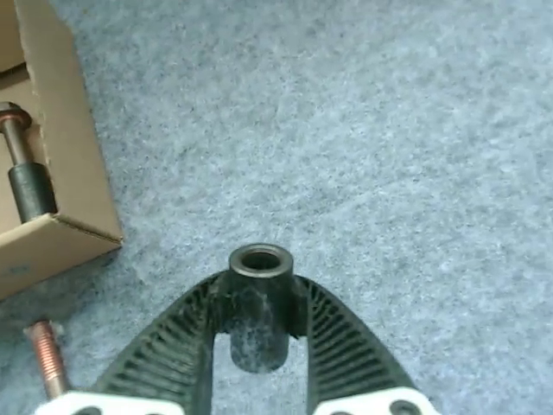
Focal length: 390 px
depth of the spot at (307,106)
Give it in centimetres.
20.8 centimetres

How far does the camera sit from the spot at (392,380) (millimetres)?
82 millimetres

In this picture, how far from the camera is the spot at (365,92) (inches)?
8.1 inches

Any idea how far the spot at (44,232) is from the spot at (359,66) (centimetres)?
17.0 centimetres

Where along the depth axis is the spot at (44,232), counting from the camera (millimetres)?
157 millimetres

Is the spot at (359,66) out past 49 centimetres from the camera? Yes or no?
no

